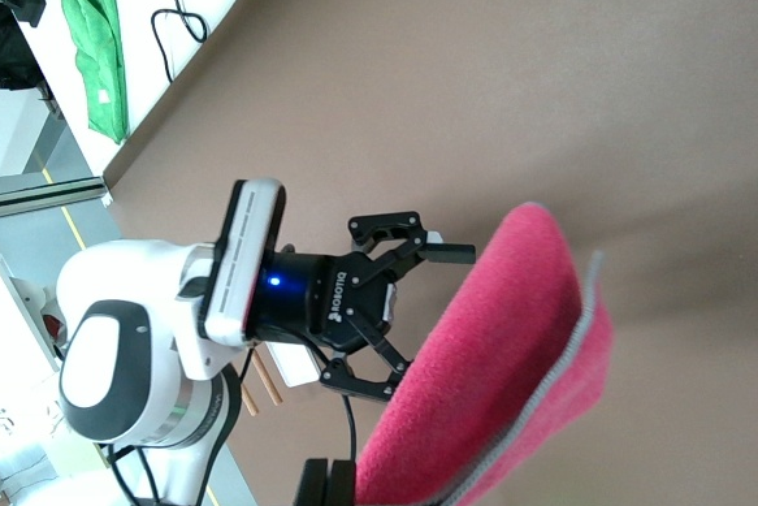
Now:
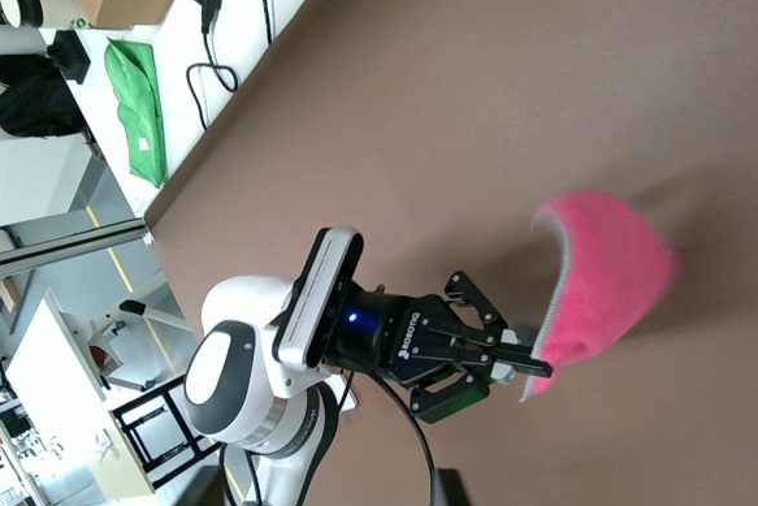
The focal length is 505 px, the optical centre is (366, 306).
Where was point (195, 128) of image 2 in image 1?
[160, 80]
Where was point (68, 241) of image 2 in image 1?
[17, 196]
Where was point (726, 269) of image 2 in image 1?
[698, 242]
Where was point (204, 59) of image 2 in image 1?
[172, 4]
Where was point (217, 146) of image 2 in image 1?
[183, 100]
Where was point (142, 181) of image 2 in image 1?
[101, 137]
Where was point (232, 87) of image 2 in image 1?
[200, 37]
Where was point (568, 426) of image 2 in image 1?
hidden
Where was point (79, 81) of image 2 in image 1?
[34, 23]
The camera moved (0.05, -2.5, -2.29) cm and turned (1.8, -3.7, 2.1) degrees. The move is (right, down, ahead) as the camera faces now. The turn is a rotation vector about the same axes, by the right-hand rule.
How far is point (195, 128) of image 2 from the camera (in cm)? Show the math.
In image 1: (160, 80)
Lens distortion: small
Corrected for the turn = (160, 80) rotated by (-1.8, 3.7, -2.1) degrees = (192, 111)
Disparity in y = 111 - 128 = -17 px
Pixels from centre = 111 - 306 = -195 px
Depth = (focal length * move down - pixels from centre * move ahead) / disparity = (505 * (-2.5) - (-195) * (-2.29)) / (-17) = (-1262.5 - 446.55) / (-17) = -1709.05 / (-17) = 100.5 cm
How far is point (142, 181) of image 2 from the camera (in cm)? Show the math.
In image 1: (101, 137)
Lens distortion: small
Corrected for the turn = (101, 137) rotated by (-1.8, 3.7, -2.1) degrees = (138, 168)
Disparity in y = 168 - 181 = -13 px
Pixels from centre = 168 - 306 = -138 px
Depth = (focal length * move down - pixels from centre * move ahead) / disparity = (505 * (-2.5) - (-138) * (-2.29)) / (-13) = (-1262.5 - 316.02) / (-13) = -1578.52 / (-13) = 121.4 cm
